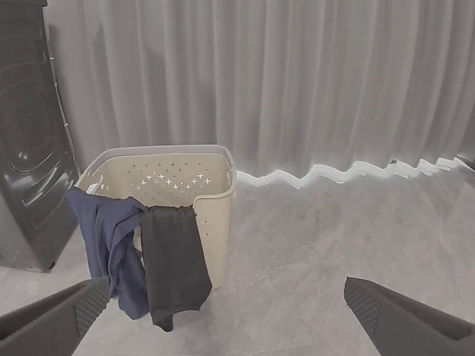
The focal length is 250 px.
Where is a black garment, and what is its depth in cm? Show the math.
Location: (172, 258)
Edges: (144, 271), (206, 262)
Apparent span = √((206 - 144)² + (271 - 262)²) = 63 px
Actual span ≈ 13.9 cm
Distance from the camera = focal length × actual span / apparent span = 250 × 13.9 / 63 = 55.2 cm
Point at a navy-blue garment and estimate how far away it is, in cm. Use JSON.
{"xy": [107, 238], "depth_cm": 48.5}
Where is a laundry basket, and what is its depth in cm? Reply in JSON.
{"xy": [181, 179], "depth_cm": 76.6}
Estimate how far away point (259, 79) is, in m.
0.976
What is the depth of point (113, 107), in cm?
97.3
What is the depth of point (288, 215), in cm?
96.9
